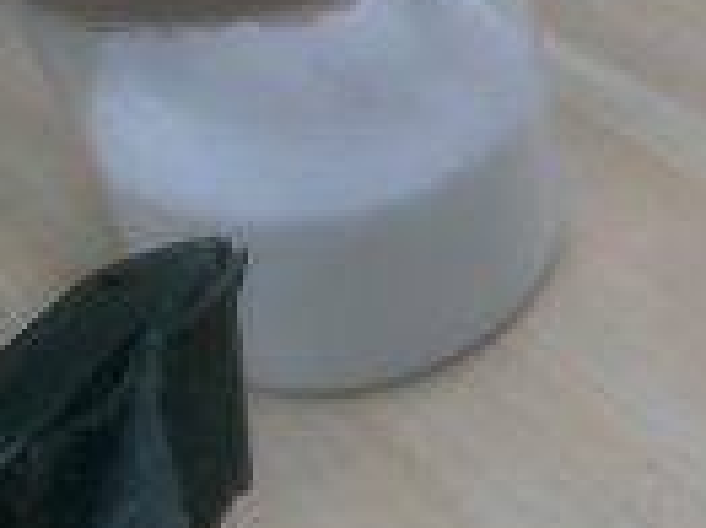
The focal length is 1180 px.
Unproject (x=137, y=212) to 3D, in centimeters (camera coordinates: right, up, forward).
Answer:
(-3.2, 0.8, 19.2)

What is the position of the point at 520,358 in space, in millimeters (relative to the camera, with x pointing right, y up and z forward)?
(30, -16, 204)

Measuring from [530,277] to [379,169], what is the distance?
46 millimetres

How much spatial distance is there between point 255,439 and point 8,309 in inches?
2.55

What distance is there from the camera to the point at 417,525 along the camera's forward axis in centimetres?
18.4

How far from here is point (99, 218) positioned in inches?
10.09

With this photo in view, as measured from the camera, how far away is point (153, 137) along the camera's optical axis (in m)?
0.174

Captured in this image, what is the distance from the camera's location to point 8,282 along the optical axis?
0.247m

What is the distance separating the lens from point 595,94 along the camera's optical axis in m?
0.253

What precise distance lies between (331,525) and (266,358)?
0.030 m

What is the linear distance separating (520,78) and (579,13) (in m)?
0.100

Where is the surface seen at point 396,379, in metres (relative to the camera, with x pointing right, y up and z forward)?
(0.008, -0.020, 0.204)

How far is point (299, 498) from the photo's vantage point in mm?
193

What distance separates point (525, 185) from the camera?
0.196m

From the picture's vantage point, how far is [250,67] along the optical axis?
15.9 centimetres

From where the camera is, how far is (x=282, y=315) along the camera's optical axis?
19.3 centimetres
